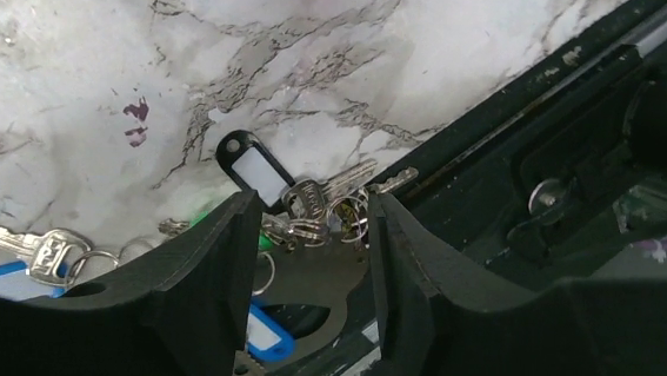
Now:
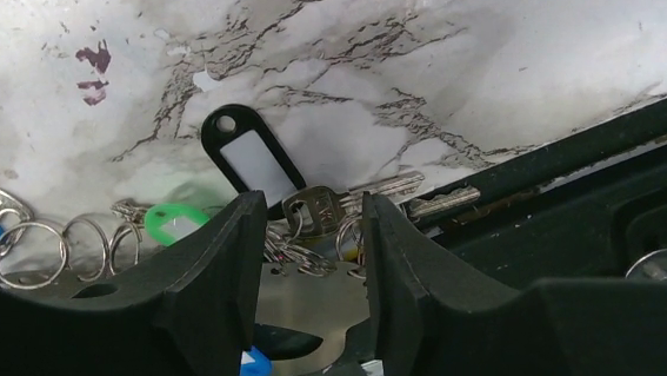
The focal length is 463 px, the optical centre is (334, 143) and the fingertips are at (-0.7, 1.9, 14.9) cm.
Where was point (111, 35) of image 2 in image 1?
[148, 92]
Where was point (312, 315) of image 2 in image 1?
[319, 286]
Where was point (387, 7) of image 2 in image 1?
[332, 45]
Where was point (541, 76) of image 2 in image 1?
[437, 74]
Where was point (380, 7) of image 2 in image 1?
[327, 46]
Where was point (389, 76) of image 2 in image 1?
[341, 91]
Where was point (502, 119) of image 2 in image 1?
[420, 108]
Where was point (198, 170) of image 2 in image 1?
[217, 184]
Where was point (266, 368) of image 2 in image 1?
[291, 346]
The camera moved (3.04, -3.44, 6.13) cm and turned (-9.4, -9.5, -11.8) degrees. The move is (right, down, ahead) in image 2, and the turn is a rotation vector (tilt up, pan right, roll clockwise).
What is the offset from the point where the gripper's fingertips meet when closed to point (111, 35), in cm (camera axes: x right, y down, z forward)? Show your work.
Same point in image 1: (148, 92)
Lens distortion: small
Corrected for the turn = (148, 92) rotated by (9.4, 9.5, 11.8) degrees = (248, -11)
Shift in x = 248 - 111 = 137 px
Pixels from centre = 248 - 334 = -86 px
Depth = (focal length · move right - pixels from centre · move ahead) / shift = (463 · 3.04 - (-86) · 6.13) / 137 = (1407.52 - (-527.18)) / 137 = 1934.7 / 137 = 14.1 cm
Right of the camera = (x - centre x) · depth / focal length = (111 - 334) · 14.1 / 463 = -6.8 cm
Down from the camera = (y - centre y) · depth / focal length = (35 - 143) · 14.1 / 463 = -3.3 cm
From the fingertips = (right, down, depth) - fingertips = (-6.8, -3.3, 14.1) - (-0.7, 1.9, 14.9) = (-6.1, -5.2, -0.8) cm
Would the fingertips close on that exact spot? no
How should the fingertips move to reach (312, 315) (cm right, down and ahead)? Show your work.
Same point in image 1: (319, 286)
Lens distortion: small
Corrected for the turn = (319, 286) rotated by (9.4, 9.5, 11.8) degrees = (374, 209)
Shift in y = 209 - 315 = -106 px
Pixels from centre = 209 - 143 = 66 px
Depth = (focal length · move down - pixels from centre · move ahead) / shift = (463 · (-3.44) - 66 · 6.13) / (-106) = (-1592.72 - 404.58) / (-106) = -1997.3 / (-106) = 18.8 cm
Right of the camera = (x - centre x) · depth / focal length = (312 - 334) · 18.8 / 463 = -0.9 cm
Down from the camera = (y - centre y) · depth / focal length = (315 - 143) · 18.8 / 463 = 7.0 cm
From the fingertips = (right, down, depth) - fingertips = (-0.9, 7.0, 18.8) - (-0.7, 1.9, 14.9) = (-0.2, 5.1, 3.9) cm
Would the fingertips close on that exact spot? no
